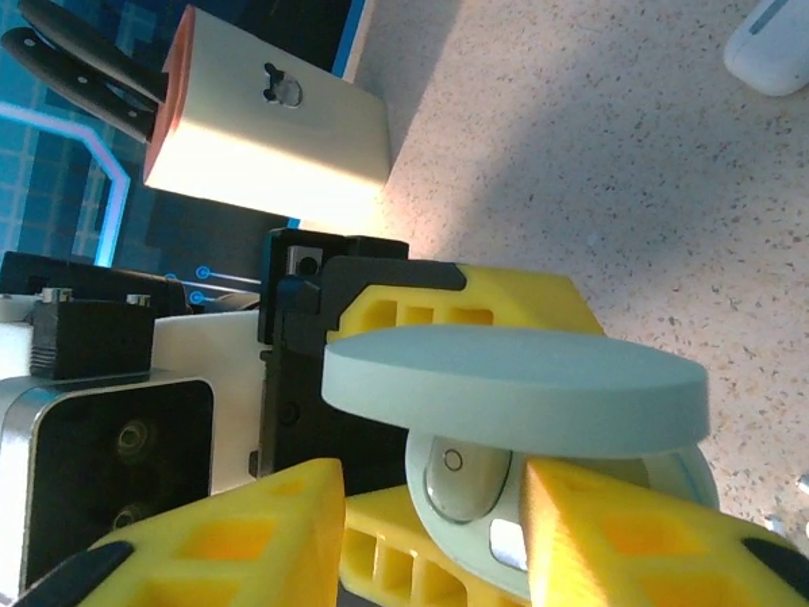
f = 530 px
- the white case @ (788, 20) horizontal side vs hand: Right.
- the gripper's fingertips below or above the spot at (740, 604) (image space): Above.
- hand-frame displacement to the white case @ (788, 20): Right 159 mm, up 76 mm and forward 194 mm.
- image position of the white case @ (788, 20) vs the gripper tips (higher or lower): Higher.
